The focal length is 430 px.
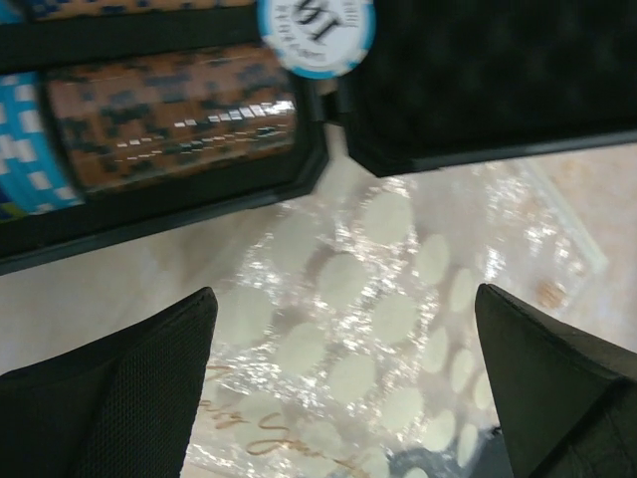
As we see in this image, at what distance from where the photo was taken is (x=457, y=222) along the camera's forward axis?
27.2cm

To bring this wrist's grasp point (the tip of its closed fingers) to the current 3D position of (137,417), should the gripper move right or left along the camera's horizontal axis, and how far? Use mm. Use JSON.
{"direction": "left", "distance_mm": 48}

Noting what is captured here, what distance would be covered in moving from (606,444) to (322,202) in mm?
175

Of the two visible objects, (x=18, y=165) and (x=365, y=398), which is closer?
(x=18, y=165)

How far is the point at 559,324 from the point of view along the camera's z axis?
0.111 meters

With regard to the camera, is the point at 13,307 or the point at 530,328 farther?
the point at 13,307

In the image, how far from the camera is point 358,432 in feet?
0.873

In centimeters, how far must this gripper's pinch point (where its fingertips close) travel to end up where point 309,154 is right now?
5.5

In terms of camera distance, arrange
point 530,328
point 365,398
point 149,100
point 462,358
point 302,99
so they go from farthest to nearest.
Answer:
1. point 462,358
2. point 365,398
3. point 302,99
4. point 149,100
5. point 530,328

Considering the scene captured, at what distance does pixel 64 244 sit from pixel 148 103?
0.171 feet

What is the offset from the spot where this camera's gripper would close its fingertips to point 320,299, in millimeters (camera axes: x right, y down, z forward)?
(-9, 14, 92)

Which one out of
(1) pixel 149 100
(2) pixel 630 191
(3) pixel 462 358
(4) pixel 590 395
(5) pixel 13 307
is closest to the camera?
(4) pixel 590 395

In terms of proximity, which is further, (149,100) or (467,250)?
(467,250)

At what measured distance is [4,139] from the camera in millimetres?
115

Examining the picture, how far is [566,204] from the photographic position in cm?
31.4

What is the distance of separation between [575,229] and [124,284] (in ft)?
1.040

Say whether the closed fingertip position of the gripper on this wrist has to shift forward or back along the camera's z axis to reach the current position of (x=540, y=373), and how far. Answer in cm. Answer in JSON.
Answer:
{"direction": "back", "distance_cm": 5.5}

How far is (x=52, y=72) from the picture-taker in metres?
0.123

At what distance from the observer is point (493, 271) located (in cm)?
29.5

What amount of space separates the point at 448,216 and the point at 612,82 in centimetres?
12.7

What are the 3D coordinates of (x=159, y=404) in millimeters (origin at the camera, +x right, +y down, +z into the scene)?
(-37, 39, 103)

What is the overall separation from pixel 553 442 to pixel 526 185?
0.790 feet

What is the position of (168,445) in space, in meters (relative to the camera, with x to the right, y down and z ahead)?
(-0.037, 0.051, 0.109)

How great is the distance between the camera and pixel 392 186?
24.6cm

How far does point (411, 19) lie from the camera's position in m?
0.164

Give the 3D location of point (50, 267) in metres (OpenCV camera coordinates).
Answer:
(-0.111, 0.012, 0.185)

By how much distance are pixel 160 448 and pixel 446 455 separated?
24.9 centimetres
